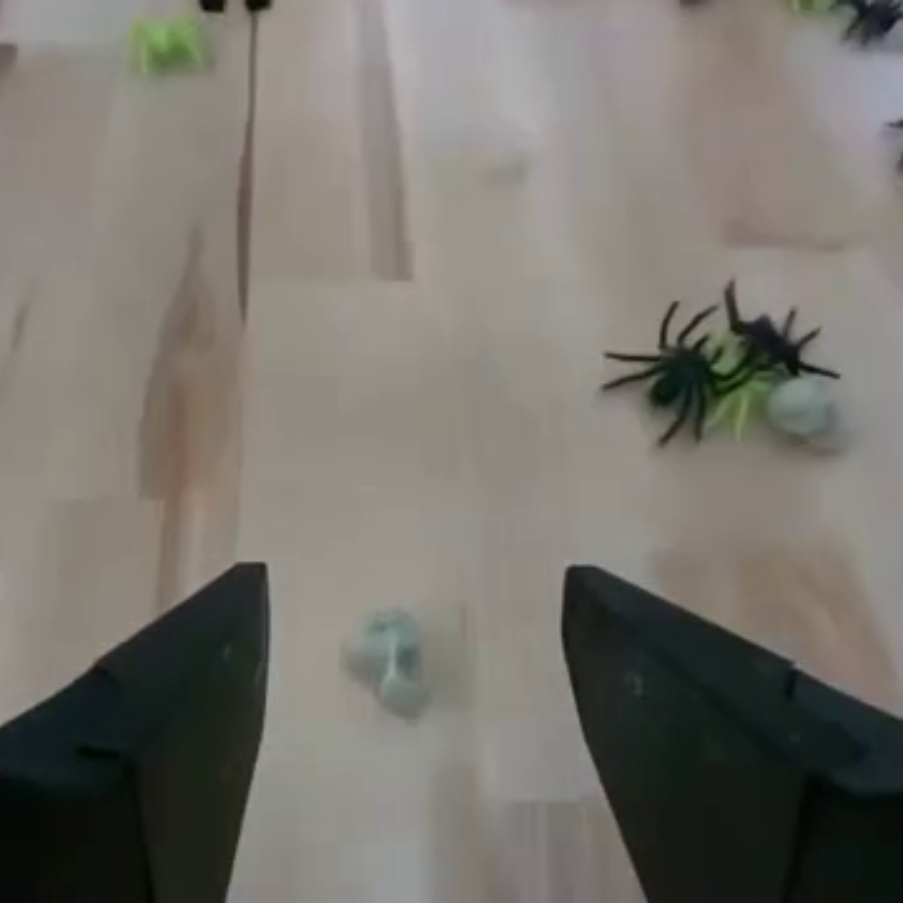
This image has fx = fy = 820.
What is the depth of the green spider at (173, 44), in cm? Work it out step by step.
Physical size ~ 2.4 cm
Edges: (131, 47), (203, 42)
Apparent size = sqrt((203 - 131)**2 + (47 - 42)**2) = 72 px
Distance = focal length * physical size / apparent size = 820 * 2.4 / 72 = 27.3 cm
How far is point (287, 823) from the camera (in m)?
0.141
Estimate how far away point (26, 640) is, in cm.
15.8
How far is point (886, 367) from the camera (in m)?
0.200
